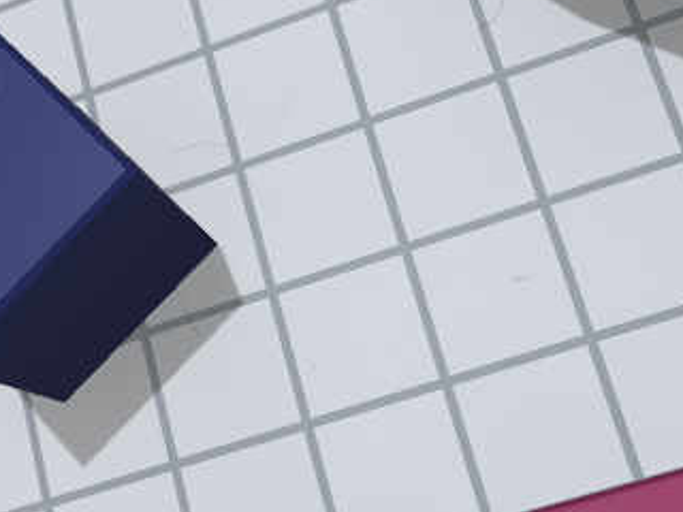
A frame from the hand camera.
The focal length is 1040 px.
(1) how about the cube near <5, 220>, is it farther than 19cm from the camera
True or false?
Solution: False
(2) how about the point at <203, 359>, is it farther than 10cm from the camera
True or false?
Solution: True
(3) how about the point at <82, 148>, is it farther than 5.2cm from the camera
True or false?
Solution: True
